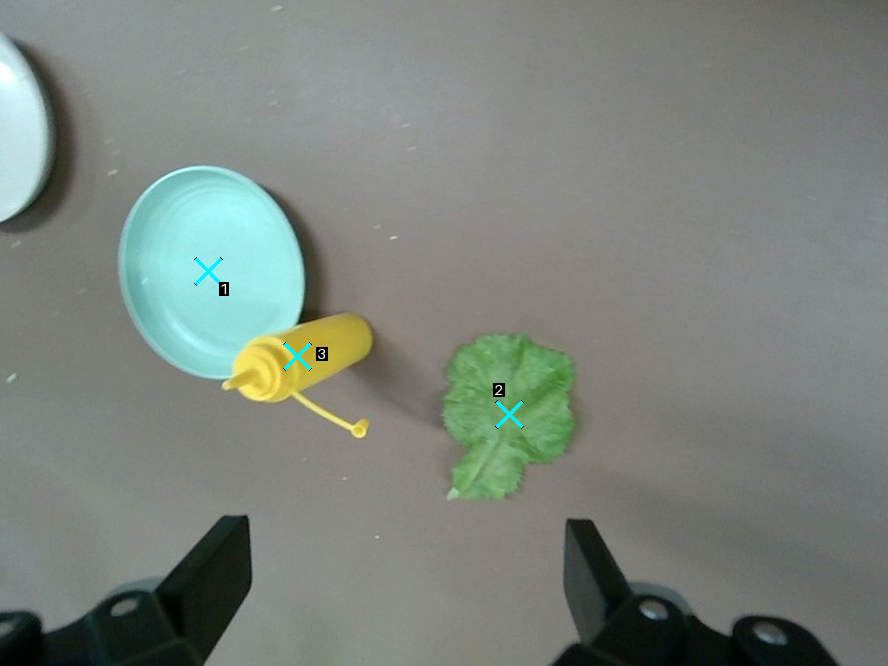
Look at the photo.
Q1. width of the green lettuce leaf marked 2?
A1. Width-wise, the green lettuce leaf marked 2 comes in at 11.2 centimetres.

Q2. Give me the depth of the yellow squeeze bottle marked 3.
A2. The estimated depth of the yellow squeeze bottle marked 3 from the camera is 37.6 centimetres.

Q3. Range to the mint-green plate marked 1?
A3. Looking through the camera, the mint-green plate marked 1 is about 52.4 centimetres away.

